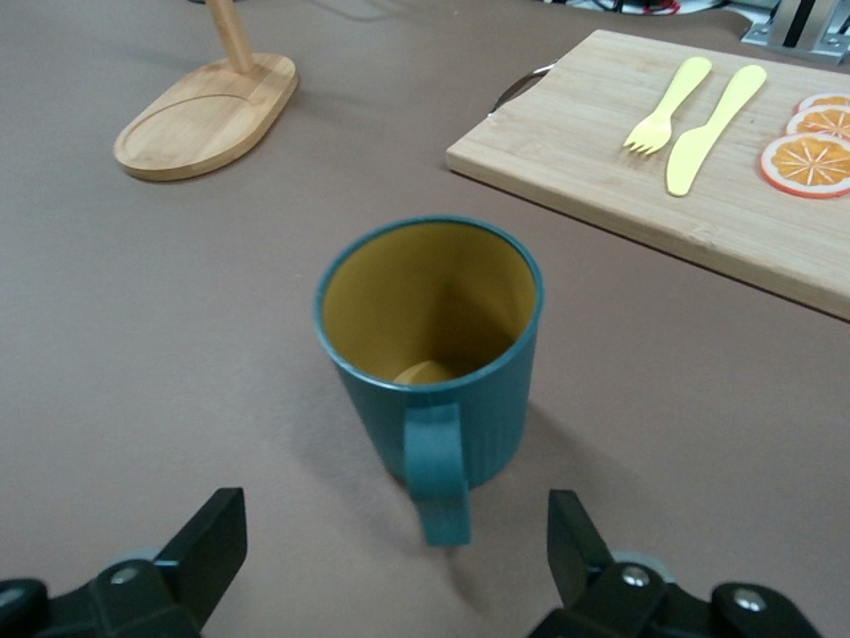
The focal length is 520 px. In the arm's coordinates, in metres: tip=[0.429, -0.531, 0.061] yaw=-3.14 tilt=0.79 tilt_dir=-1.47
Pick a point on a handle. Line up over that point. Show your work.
Handle: at (434, 475)
Spot straight below the gripper: (421, 573)
Offset right in the picture ≈ 0.014 m
Offset up in the picture ≈ 0.008 m
Picture right, in the arm's axes = (cos(yaw), sin(yaw)) = (cos(-3.14), sin(-3.14)) = (-1.000, -0.002)
Picture up, in the arm's axes = (-sin(yaw), cos(yaw)) = (0.002, -1.000)
Move = offset right * picture right + offset up * picture up = 0.014 * (-1.000, -0.002) + 0.008 * (0.002, -1.000) = (-0.014, -0.008) m
Goal = tip + move = (0.429, -0.531) + (-0.014, -0.008) = (0.415, -0.539) m
Distance to move = sqrt((-0.014)^2 + (-0.008)^2) = 0.016 m
Lined up before moving (within 0.02 m)? 0.016 < 0.02, so yes
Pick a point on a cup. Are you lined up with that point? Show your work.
Cup: at (429, 306)
Spot straight below the gripper: (421, 573)
Offset right in the picture ≈ 0.010 m
Offset up in the picture ≈ 0.104 m
Picture right, in the arm's axes = (cos(yaw), sin(yaw)) = (cos(-3.14), sin(-3.14)) = (-1.000, -0.002)
Picture up, in the arm's axes = (-sin(yaw), cos(yaw)) = (0.002, -1.000)
Move = offset right * picture right + offset up * picture up = 0.010 * (-1.000, -0.002) + 0.104 * (0.002, -1.000) = (-0.010, -0.104) m
Goal = tip + move = (0.429, -0.531) + (-0.010, -0.104) = (0.419, -0.635) m
Distance to move = sqrt((-0.010)^2 + (-0.104)^2) = 0.104 m
Lined up (within 0.02 m)? 0.104 >= 0.02, so no
